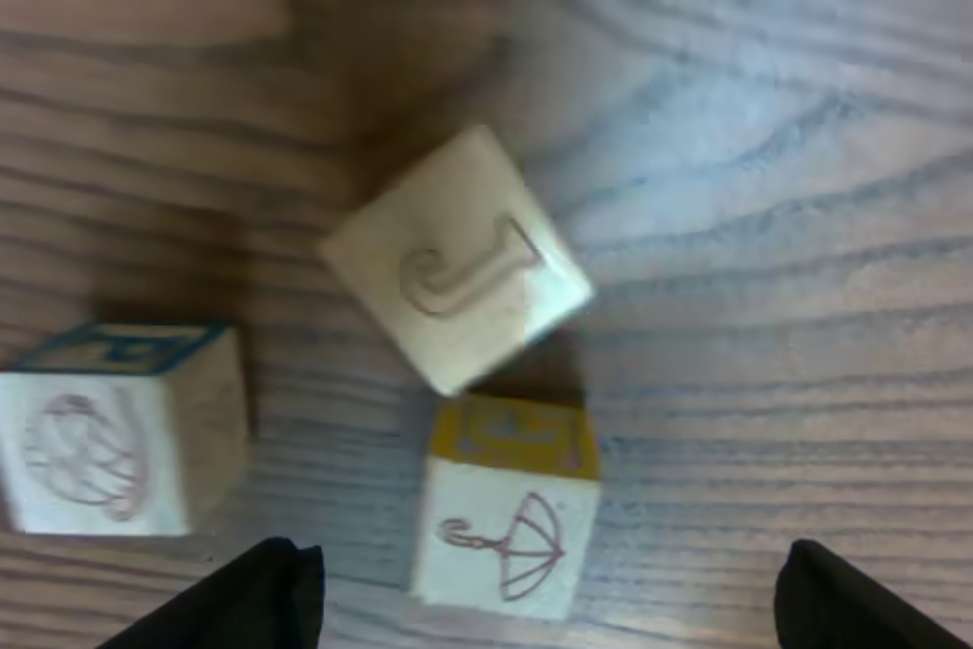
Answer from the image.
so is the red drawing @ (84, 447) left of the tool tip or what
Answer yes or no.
yes

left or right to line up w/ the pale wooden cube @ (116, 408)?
left

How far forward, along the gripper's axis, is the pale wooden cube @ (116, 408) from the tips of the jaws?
0.015 m

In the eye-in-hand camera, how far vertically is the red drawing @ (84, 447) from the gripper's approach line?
0.013 m up

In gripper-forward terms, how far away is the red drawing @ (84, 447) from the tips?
0.014 m

